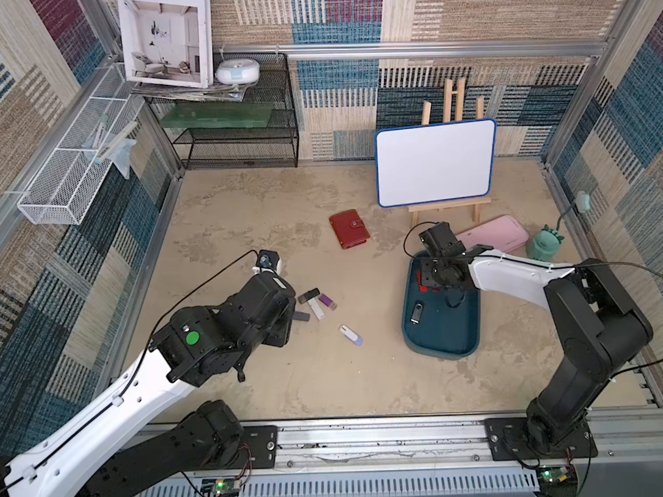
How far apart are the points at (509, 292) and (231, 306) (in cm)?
42.3
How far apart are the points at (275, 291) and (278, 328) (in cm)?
14.4
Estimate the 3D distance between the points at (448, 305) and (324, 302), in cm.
29.2
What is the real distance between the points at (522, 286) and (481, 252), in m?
0.12
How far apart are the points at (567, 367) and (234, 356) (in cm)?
46.4
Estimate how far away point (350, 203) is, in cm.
113.3
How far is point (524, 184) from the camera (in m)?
1.18
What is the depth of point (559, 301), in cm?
49.3
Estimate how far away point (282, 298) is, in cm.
52.3
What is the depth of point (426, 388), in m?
0.82
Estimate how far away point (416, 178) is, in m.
0.98
